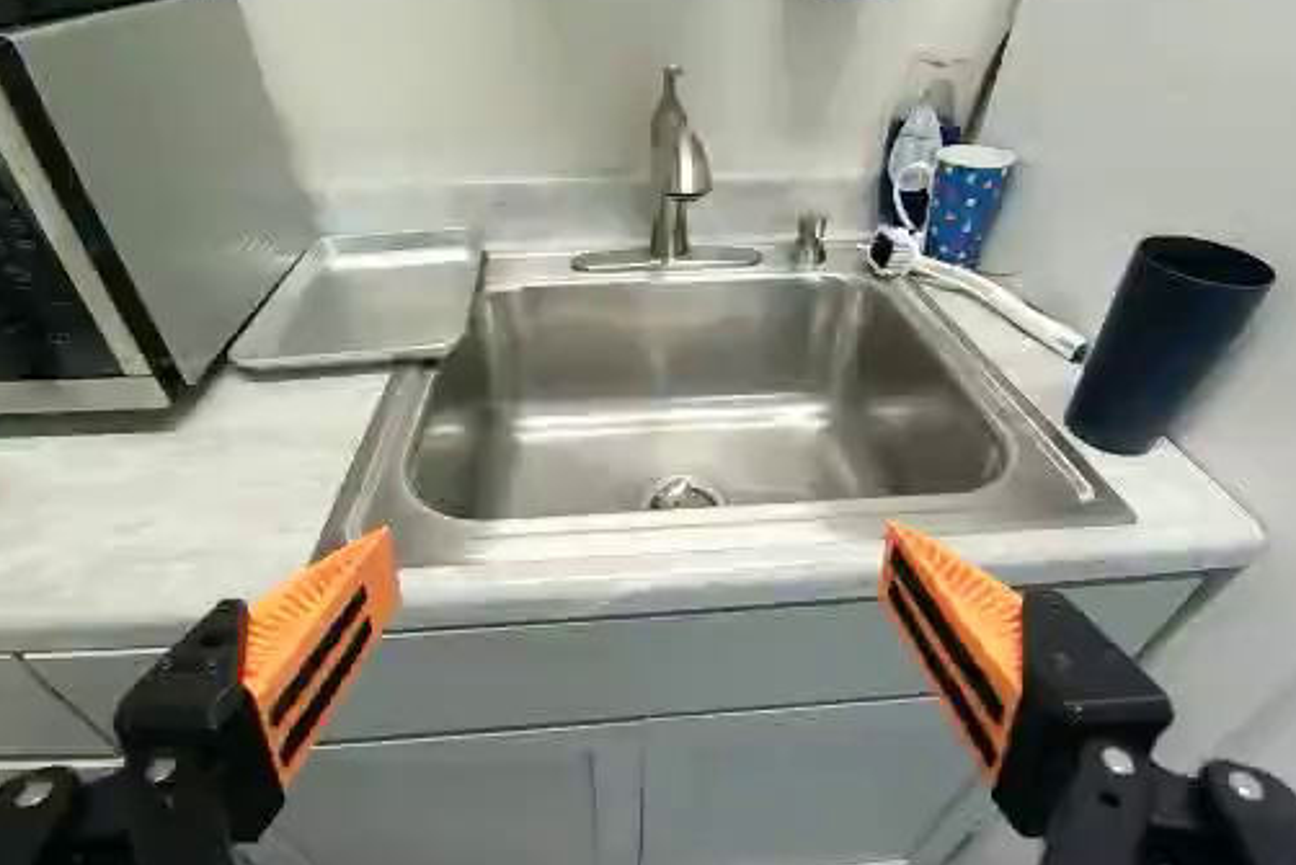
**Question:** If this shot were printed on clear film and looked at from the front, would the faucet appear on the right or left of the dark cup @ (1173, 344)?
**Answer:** left

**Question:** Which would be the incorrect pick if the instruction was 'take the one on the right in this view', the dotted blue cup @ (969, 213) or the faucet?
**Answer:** the faucet

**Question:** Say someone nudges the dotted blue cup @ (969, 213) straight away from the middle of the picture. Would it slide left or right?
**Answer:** right

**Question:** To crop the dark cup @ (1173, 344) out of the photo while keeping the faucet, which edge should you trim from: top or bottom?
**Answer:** bottom

